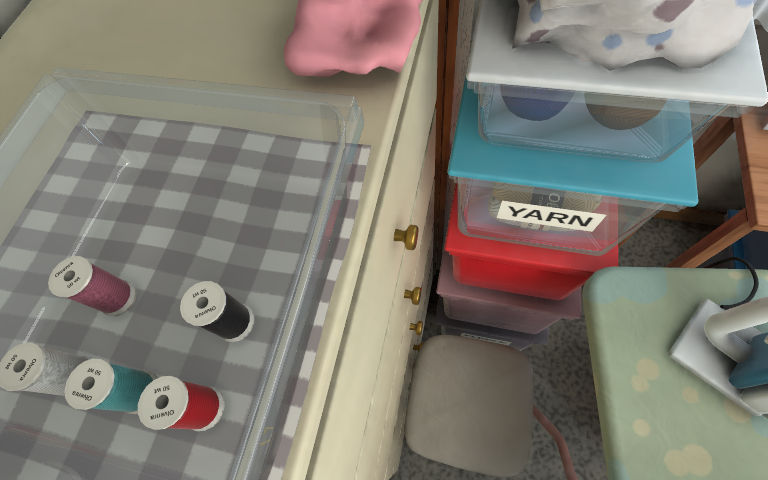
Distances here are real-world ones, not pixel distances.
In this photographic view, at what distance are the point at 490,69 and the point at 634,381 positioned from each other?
0.477 metres

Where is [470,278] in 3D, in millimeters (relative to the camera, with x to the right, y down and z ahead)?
(189, 84, 928)

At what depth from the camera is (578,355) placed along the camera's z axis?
4.711 feet

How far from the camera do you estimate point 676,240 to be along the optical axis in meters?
1.575

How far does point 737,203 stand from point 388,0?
1.611 metres

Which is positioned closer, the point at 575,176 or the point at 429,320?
the point at 575,176

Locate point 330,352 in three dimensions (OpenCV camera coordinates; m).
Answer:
(-0.038, 0.081, 0.304)

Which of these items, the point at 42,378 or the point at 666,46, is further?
the point at 666,46

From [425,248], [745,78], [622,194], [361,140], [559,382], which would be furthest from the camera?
[559,382]

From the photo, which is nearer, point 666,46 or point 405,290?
point 666,46

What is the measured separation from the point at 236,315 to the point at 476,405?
739mm

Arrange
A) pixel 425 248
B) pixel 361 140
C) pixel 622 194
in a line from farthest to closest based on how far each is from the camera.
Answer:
pixel 425 248
pixel 622 194
pixel 361 140

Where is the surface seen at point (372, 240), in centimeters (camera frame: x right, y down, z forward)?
(-1.0, 0.0, 38.4)

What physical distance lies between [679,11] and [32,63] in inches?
25.79

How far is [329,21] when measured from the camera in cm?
39.3

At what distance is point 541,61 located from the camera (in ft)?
1.484

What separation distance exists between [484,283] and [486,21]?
1.906 ft

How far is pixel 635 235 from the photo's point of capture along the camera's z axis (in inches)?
62.93

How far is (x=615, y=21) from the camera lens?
15.74 inches

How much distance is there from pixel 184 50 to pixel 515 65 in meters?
0.355

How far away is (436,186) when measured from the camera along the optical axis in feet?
3.426

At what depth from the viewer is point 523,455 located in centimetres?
85.2

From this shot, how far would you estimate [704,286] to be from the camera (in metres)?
0.650
